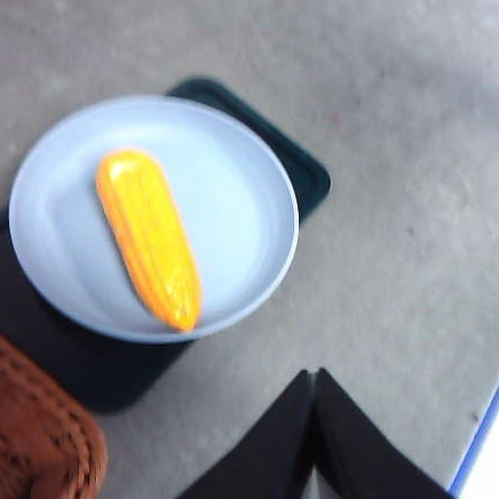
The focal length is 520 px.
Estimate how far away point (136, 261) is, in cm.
36.0
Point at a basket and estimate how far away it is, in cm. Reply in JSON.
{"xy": [22, 452], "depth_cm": 30.4}
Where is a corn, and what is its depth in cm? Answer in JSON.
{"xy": [134, 191], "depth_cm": 37.8}
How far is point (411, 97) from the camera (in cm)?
55.8
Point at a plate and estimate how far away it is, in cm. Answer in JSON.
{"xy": [230, 183], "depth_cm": 44.4}
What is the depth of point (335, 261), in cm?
44.3
